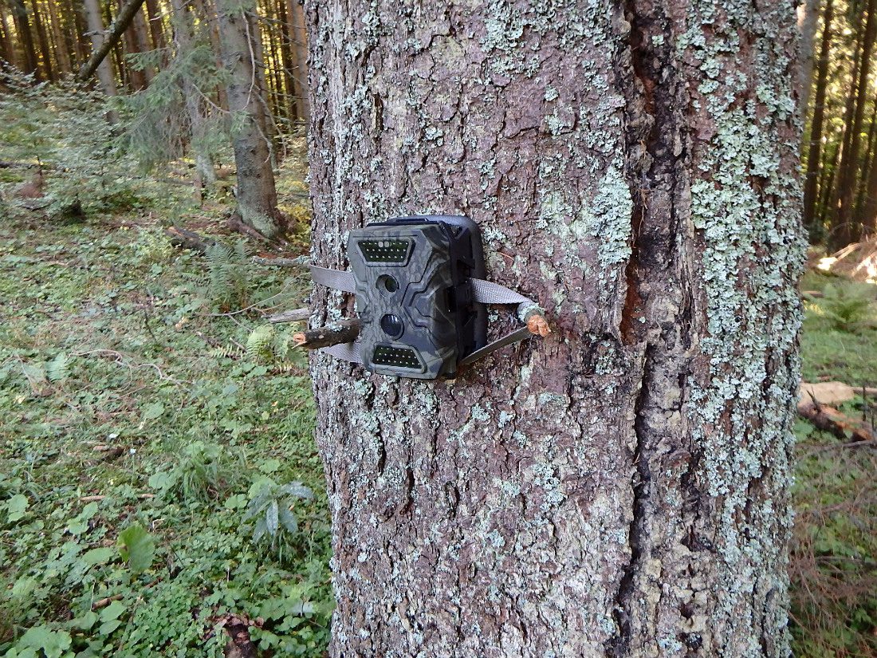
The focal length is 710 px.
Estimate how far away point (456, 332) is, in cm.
61.1
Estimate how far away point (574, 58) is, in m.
0.575
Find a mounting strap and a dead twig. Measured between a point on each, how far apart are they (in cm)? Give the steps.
Mounting strap: pixel (478, 295), depth ≈ 61.9 cm
Dead twig: pixel (328, 334), depth ≈ 62.8 cm
Difference across the image ≈ 13.6 cm
Depth difference = 62.8 − 61.9 = 0.9 cm
Straight-line distance = √(difference across the image² + depth difference²) = √(13.6² + 0.9²) = 13.6 cm
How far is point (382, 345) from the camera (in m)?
0.635
